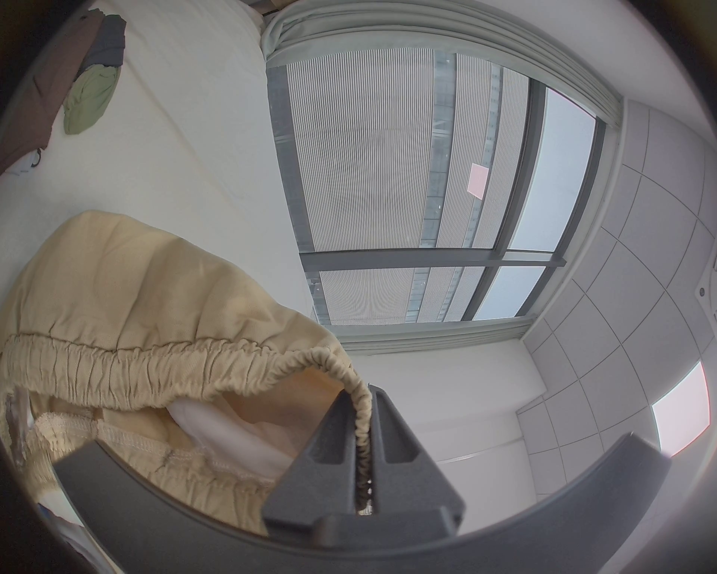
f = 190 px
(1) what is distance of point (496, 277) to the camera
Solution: 1.56 m.
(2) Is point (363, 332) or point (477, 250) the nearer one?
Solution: Point (477, 250).
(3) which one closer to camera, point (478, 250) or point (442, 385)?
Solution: Point (478, 250).
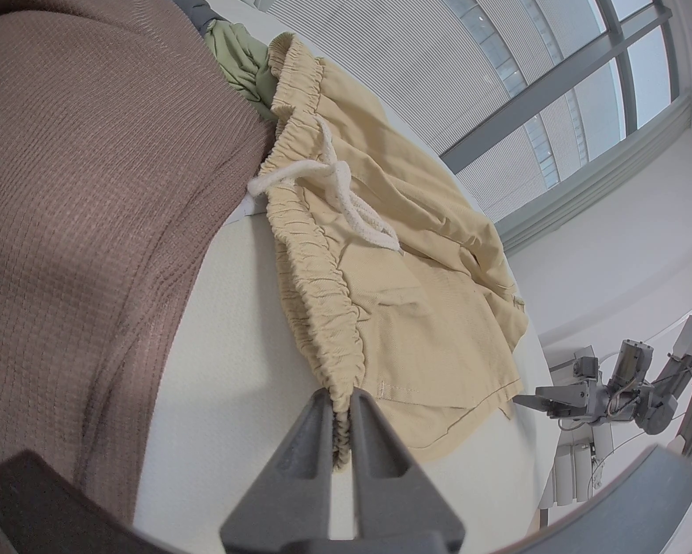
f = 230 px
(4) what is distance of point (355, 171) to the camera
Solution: 0.14 m.
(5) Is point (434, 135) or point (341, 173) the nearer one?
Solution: Point (341, 173).
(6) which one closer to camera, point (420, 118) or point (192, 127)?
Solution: Point (192, 127).
